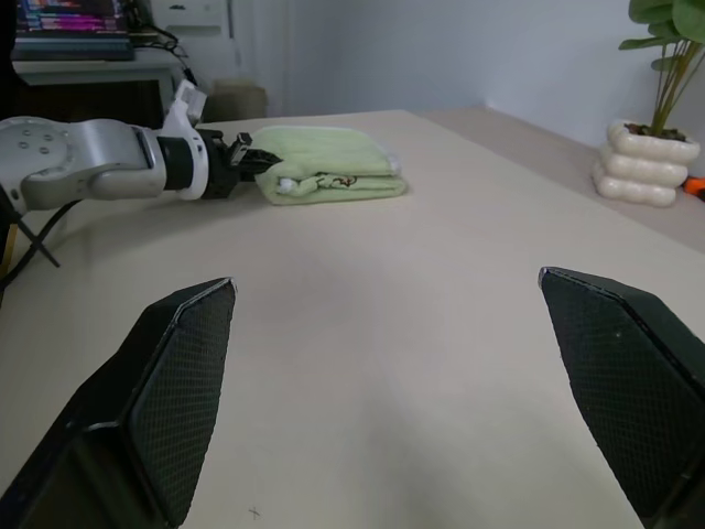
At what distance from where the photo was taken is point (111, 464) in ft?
0.184

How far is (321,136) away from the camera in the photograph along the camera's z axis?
1.713 ft

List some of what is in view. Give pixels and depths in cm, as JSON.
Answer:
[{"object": "folded towel", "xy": [325, 164], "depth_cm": 45.6}]

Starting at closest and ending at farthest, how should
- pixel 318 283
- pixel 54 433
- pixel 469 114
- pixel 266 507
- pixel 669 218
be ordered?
1. pixel 54 433
2. pixel 266 507
3. pixel 318 283
4. pixel 669 218
5. pixel 469 114

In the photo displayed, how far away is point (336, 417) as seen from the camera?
0.237m

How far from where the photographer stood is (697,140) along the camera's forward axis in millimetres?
566

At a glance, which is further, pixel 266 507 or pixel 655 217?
pixel 655 217

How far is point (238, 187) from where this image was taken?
1.611 ft

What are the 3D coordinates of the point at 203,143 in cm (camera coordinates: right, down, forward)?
(-12.8, -10.8, 38.7)

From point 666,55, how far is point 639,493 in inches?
27.63

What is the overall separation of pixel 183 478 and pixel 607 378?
74mm

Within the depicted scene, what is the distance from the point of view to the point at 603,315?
0.078 metres

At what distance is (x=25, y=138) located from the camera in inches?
11.90

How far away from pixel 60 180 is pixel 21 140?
3.5cm

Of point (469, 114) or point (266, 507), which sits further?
point (469, 114)

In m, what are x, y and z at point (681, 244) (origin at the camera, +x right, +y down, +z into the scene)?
(0.353, -0.022, 0.454)

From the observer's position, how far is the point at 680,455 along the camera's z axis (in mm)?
60

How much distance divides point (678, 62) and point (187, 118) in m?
0.549
